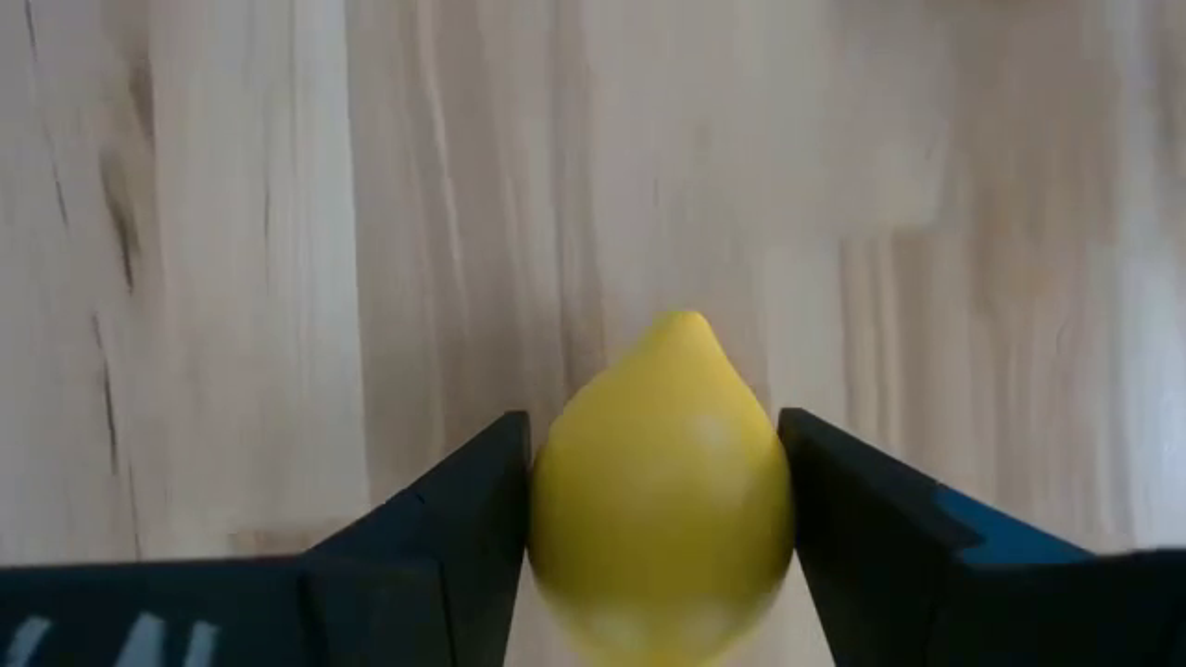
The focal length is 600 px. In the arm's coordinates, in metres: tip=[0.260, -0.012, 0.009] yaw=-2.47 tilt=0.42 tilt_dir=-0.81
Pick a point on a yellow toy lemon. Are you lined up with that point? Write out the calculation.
Yellow toy lemon: pixel (660, 473)
Where the gripper would land: (663, 436)
Error right in the image ~ -0.002 m
Error up in the image ~ -0.002 m
Image right, in the arm's axes = (cos(yaw), sin(yaw)) = (cos(-2.47), sin(-2.47)) = (-0.783, -0.622)
Image up, in the arm's axes = (-sin(yaw), cos(yaw)) = (0.622, -0.783)
Move = error right * image right + error up * image up = -0.002 * (-0.783, -0.622) + (-0.002) * (0.622, -0.783) = (0.000, 0.003) m
New position = tip + move = (0.260, -0.012) + (0.000, 0.003) = (0.260, -0.009) m
Distance to move = sqrt(0.000**2 + 0.003**2) = 0.003 m
Lined up (within 0.02 m)? 0.003 < 0.02, so yes
